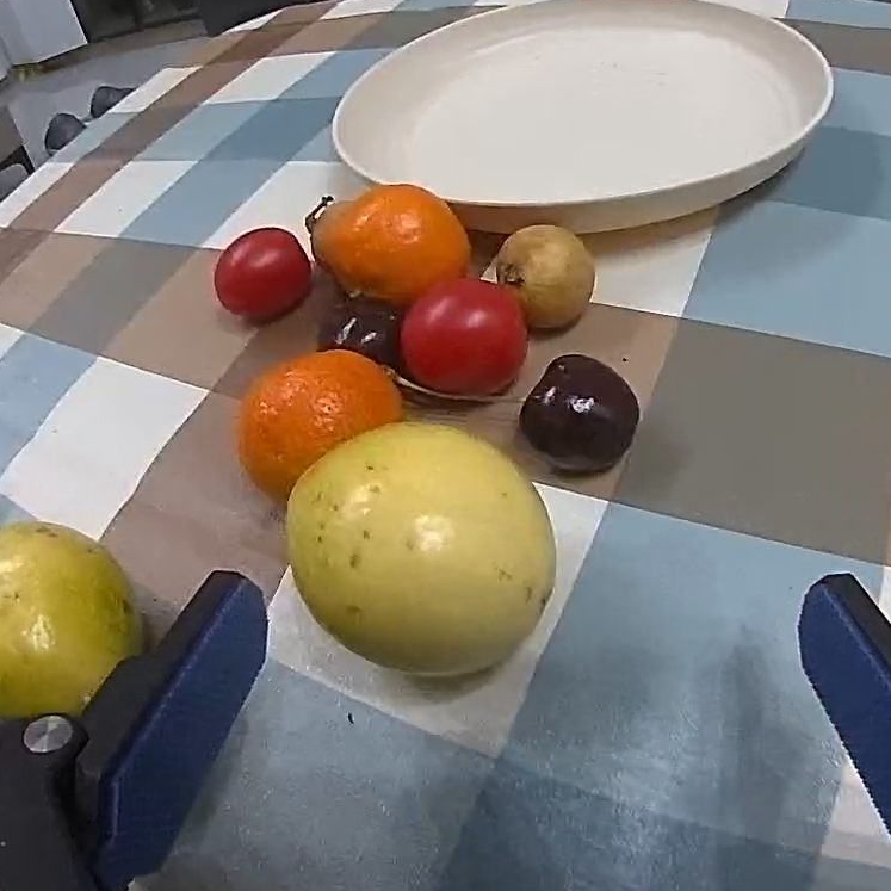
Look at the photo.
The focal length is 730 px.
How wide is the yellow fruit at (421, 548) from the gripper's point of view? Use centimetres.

4.8 cm.

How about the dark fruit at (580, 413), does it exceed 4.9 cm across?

No.

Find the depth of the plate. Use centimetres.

29.1 cm.

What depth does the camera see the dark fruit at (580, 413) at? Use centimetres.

16.3 cm.

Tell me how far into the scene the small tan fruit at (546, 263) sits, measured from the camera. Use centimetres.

19.3 cm.

